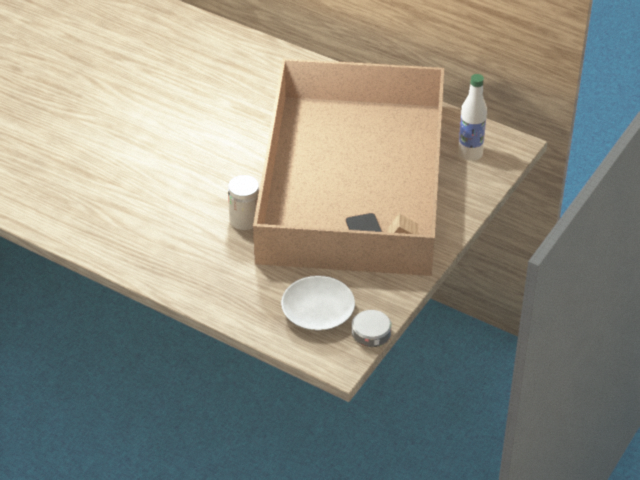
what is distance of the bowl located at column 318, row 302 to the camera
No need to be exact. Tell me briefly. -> 11 feet, roughly.
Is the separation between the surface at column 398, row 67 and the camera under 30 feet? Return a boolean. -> True
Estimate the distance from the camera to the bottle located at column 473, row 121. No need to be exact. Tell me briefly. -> Somewhere near 12 feet.
